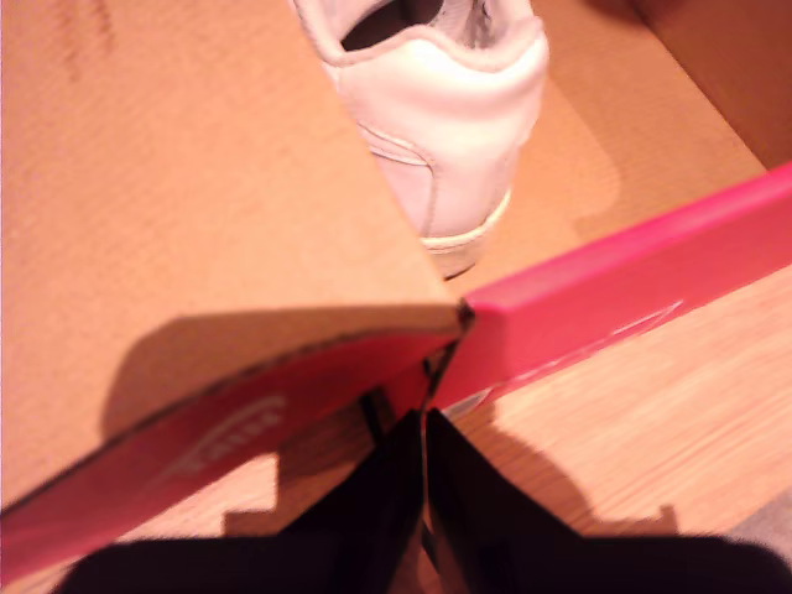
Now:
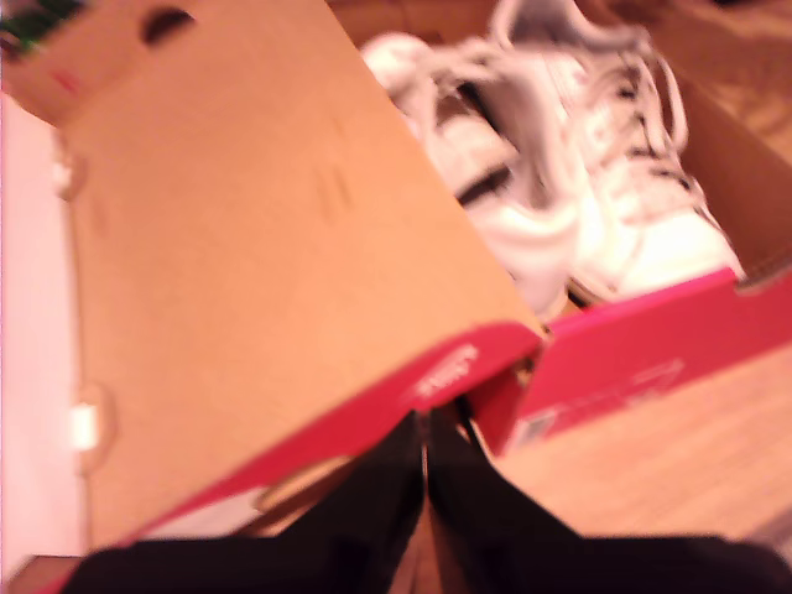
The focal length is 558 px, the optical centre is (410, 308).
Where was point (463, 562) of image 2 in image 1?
on the gripper
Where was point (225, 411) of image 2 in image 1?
out of view
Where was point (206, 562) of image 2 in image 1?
on the gripper
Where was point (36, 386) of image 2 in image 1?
out of view
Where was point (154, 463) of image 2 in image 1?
out of view
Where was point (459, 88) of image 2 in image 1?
out of view
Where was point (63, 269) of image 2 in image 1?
out of view
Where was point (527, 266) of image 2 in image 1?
[456, 148]
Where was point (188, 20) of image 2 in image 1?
out of view
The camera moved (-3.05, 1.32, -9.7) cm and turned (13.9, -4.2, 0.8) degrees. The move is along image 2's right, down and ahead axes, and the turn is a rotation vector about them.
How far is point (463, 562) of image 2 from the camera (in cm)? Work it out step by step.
Same point in image 1: it moves with the camera, so can't triangulate
Depth by eye ≈ 8.3 cm
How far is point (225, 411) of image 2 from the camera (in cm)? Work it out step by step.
Same point in image 1: out of view, so can't triangulate
Depth by eye ≈ 22.8 cm
